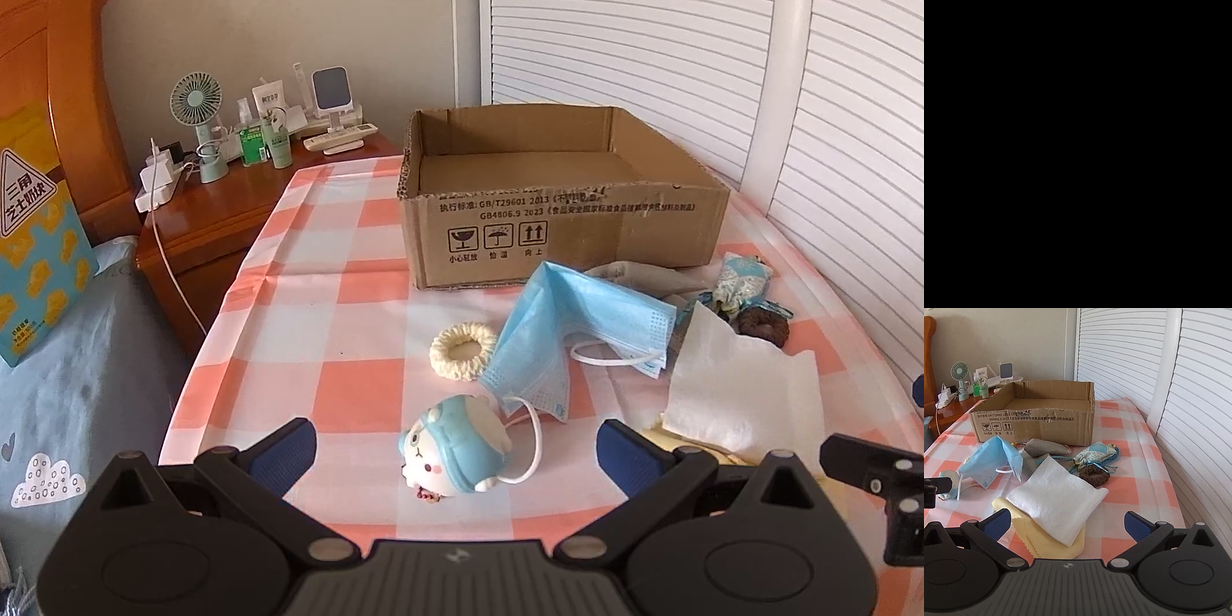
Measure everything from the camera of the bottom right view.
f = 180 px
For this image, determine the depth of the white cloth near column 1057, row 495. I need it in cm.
23.6 cm
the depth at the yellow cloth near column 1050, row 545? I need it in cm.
18.3 cm
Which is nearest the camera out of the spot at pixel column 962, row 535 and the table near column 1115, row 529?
the spot at pixel column 962, row 535
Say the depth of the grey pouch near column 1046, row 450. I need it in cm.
28.8 cm
